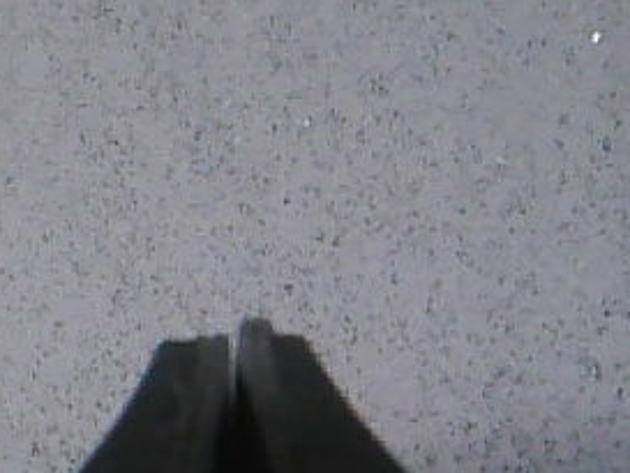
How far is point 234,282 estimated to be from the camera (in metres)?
0.418

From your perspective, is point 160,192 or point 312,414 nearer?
point 312,414

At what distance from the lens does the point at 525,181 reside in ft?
1.348

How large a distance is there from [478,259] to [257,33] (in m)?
0.139

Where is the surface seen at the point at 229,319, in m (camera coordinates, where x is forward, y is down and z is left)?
(0.411, 0.030, 0.031)

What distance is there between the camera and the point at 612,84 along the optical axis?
421mm

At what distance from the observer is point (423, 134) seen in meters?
0.428

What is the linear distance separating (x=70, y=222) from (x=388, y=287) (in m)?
0.132

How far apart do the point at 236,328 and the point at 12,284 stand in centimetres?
9.6

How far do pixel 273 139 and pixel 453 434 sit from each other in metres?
0.135

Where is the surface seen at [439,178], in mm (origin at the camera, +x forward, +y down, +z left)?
(419, -21, -45)

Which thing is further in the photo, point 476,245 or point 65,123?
point 65,123

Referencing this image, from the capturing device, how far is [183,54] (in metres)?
0.470

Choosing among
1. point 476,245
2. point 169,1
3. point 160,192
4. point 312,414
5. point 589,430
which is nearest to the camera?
point 312,414

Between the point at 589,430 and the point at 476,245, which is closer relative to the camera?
the point at 589,430

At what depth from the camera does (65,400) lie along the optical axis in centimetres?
41.1

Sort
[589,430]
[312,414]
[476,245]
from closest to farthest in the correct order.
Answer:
[312,414]
[589,430]
[476,245]

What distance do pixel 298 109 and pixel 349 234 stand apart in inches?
2.37

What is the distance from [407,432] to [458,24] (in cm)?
16.4

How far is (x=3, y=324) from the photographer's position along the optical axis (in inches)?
16.95

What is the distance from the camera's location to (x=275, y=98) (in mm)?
450

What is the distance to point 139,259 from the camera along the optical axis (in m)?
0.430

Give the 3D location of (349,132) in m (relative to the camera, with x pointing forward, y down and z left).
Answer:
(0.435, -0.040, -0.013)
